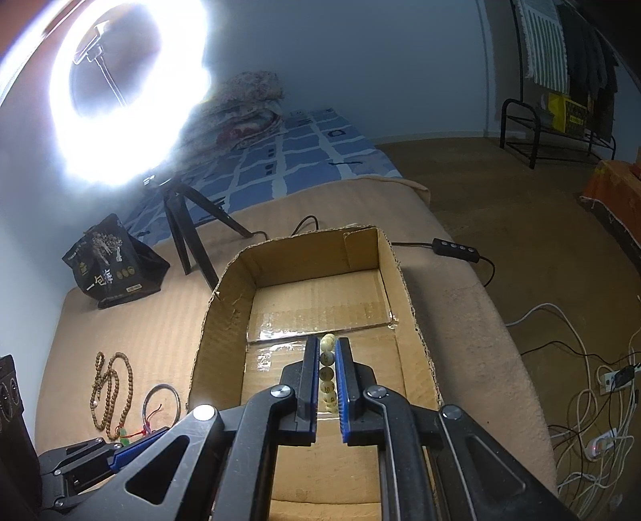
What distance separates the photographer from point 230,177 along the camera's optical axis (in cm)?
68.4

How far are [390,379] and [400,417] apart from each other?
0.142 meters

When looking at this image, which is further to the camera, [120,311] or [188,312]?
[120,311]

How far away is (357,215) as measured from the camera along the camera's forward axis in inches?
14.67

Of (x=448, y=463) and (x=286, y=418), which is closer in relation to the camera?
(x=448, y=463)

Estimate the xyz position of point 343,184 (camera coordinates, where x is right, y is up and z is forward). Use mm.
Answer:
(40, 180, 447)

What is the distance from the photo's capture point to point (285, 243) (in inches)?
10.39

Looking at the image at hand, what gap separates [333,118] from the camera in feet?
3.089

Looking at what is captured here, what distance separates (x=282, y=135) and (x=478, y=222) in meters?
0.848

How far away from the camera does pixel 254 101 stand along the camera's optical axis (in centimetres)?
74.9

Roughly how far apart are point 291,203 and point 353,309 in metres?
0.267

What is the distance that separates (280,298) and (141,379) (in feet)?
0.773

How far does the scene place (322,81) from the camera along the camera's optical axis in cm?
109.9

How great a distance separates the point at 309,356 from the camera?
10.2 cm

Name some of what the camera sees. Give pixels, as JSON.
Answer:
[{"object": "ring light", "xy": [132, 80]}, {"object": "cream bead bracelet", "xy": [327, 367]}]

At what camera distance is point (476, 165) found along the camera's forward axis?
106.5 cm

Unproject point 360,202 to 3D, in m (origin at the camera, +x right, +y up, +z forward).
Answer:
(0.063, 0.128, 0.396)

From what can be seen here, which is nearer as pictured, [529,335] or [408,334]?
[408,334]
